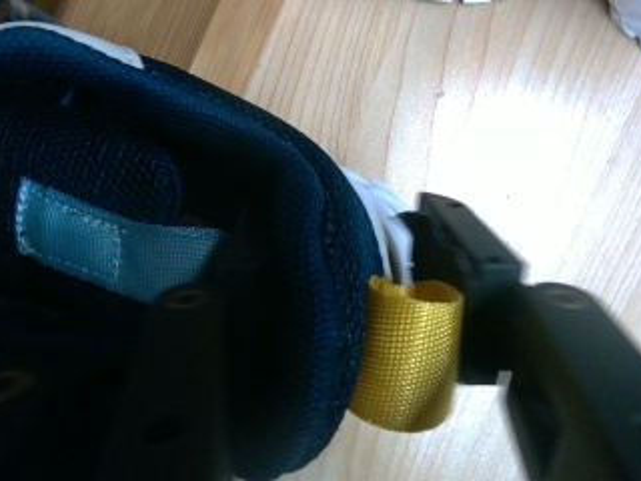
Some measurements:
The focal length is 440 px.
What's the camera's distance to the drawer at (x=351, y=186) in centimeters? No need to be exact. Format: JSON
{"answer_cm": null}

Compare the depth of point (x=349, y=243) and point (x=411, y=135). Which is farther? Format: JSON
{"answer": "point (x=411, y=135)"}

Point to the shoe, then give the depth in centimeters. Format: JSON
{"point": [49, 151], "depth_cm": 10}

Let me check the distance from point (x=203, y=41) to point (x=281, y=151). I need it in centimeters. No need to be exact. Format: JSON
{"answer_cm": 9}

